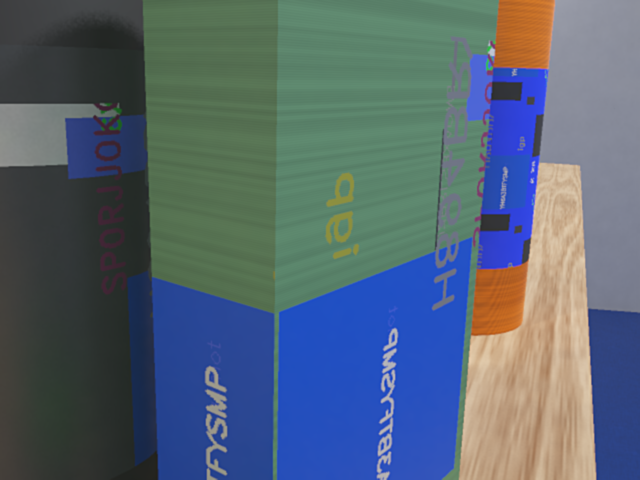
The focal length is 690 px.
(1) i need the depth for the spot at (144, 168)
Solution: 177 mm
(2) need distance the spot at (530, 264) to the spot at (469, 224)
Solution: 372 mm
(3) How far is it from the spot at (128, 475) over to the spot at (346, 328)?
Solution: 78 mm
(4) Please report the distance between the lens and the spot at (469, 224).
Solution: 203 mm
(5) How much distance lies between the spot at (437, 441) and the spot at (67, 337), point to point?
Solution: 112 mm
(6) does the spot at (128, 475) sit further than 240 mm away from the lens
Solution: no
(7) Which is the more distant of the spot at (530, 264) and the spot at (346, 328)?
Solution: the spot at (530, 264)
